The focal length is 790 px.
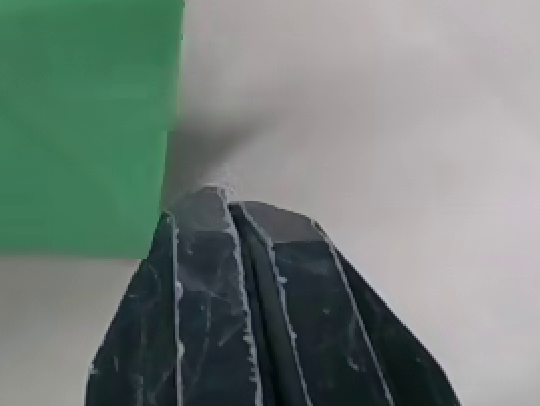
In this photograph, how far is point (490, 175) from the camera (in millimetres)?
215

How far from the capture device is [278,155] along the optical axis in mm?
202

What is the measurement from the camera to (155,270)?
0.07 m

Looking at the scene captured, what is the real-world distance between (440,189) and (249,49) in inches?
2.46

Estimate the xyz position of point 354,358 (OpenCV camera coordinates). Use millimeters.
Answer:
(7, 13, 68)

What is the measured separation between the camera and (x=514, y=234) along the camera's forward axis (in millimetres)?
208

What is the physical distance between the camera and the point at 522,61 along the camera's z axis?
9.20 inches

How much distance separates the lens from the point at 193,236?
0.255ft

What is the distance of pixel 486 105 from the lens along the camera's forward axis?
0.22 metres

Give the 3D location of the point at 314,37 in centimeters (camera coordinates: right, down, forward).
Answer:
(1.2, -4.7, 22.0)

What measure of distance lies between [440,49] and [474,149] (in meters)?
0.03

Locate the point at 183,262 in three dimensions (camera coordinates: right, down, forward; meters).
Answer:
(-0.008, 0.005, 0.074)

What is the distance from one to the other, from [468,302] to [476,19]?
88 millimetres

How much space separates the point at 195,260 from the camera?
0.07 meters

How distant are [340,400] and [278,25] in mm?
168

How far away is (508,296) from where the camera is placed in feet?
0.66
